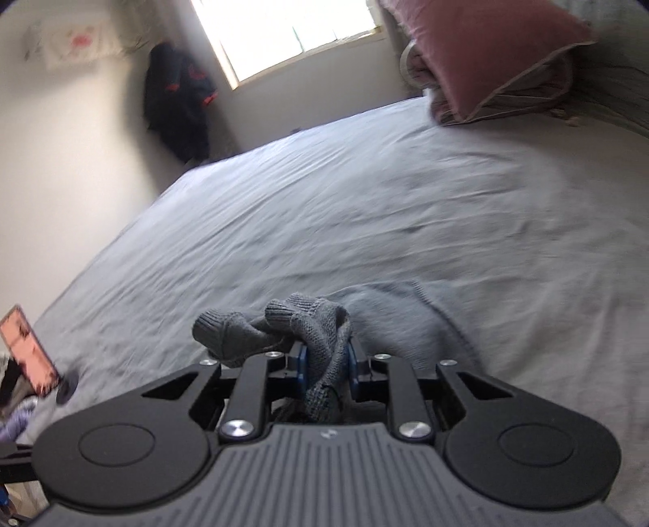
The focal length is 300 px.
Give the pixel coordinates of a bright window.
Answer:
(292, 32)

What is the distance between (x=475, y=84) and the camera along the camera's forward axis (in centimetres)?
48.4

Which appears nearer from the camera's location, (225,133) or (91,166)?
(91,166)

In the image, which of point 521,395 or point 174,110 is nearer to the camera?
point 521,395

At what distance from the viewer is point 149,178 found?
79.59 inches

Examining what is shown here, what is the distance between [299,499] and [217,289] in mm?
406

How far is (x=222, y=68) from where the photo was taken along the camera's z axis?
2046 mm

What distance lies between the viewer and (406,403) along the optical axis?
67 millimetres

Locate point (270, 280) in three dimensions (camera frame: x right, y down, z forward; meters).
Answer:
(-0.072, 0.010, 0.383)

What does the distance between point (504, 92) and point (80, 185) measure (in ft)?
7.45

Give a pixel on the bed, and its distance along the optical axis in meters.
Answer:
(365, 202), 0.463 meters

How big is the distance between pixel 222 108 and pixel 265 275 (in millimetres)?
2536

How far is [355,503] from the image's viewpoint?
0.126 ft

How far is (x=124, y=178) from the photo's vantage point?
1805 mm

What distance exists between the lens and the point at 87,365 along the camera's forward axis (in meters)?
0.39

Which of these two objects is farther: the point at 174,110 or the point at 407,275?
the point at 174,110

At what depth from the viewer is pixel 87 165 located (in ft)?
4.88

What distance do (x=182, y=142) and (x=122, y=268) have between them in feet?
6.06

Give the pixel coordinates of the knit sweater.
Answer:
[320, 336]

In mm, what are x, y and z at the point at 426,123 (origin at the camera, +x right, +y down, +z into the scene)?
(275, -413, 725)
